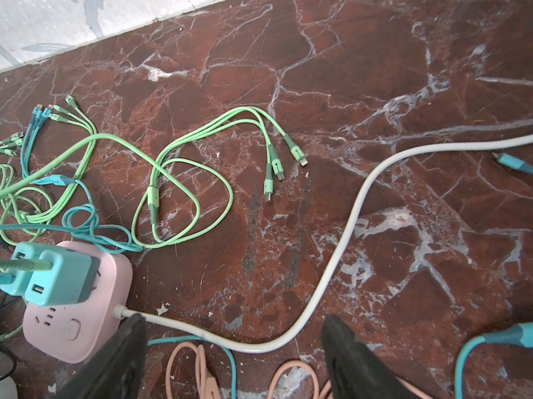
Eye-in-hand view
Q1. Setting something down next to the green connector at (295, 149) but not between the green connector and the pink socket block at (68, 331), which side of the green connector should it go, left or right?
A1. Right.

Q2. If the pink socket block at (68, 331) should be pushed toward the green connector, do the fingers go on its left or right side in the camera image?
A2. Left.

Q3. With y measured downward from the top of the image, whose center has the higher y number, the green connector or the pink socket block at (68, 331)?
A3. The pink socket block.

